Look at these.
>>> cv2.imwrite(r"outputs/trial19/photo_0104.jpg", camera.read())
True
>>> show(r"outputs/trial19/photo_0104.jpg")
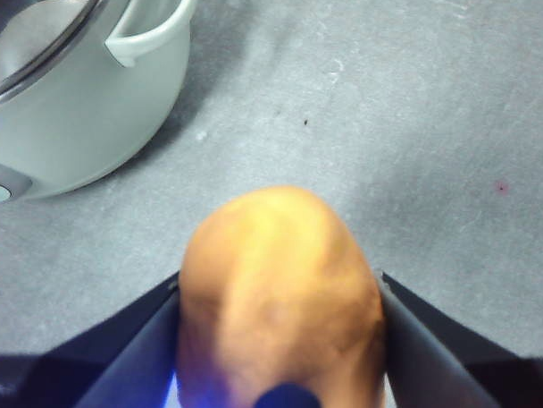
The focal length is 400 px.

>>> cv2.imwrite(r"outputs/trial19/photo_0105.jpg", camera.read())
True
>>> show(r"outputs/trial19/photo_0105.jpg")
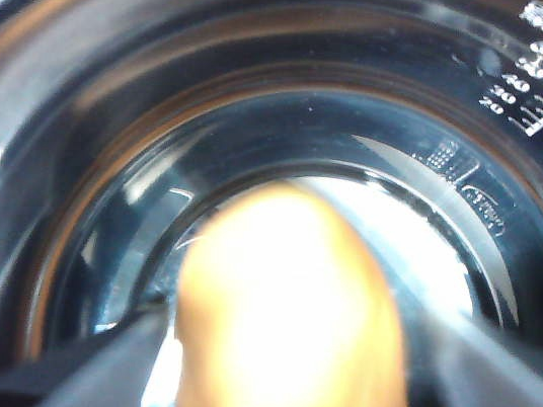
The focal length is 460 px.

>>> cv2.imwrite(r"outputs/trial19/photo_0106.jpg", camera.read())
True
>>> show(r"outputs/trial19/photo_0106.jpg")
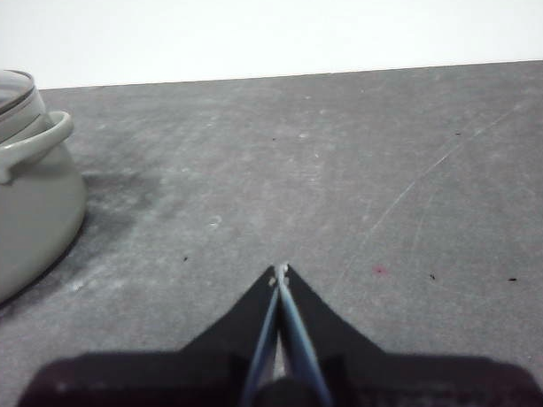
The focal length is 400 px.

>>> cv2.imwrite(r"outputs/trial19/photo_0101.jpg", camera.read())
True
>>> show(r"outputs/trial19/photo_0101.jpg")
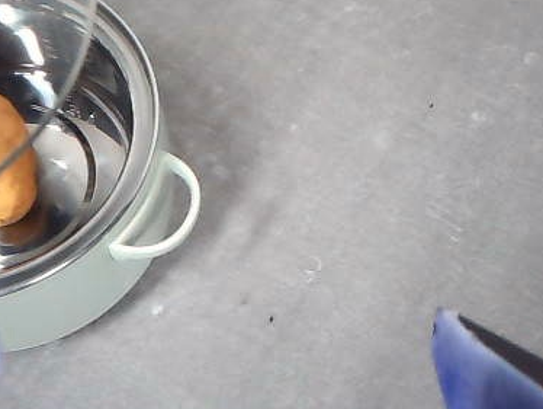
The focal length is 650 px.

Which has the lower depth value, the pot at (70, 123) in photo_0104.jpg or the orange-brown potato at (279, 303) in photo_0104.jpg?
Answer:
the orange-brown potato
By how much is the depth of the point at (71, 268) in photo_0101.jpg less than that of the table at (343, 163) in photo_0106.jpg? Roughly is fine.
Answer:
79 mm
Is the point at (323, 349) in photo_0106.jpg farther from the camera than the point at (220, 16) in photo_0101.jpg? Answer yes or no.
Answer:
no
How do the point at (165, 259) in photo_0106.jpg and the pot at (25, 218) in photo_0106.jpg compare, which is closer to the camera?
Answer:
the pot at (25, 218) in photo_0106.jpg
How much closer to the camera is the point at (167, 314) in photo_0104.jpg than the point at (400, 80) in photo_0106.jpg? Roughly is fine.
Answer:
553 mm
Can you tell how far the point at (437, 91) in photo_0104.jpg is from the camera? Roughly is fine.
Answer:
326 mm
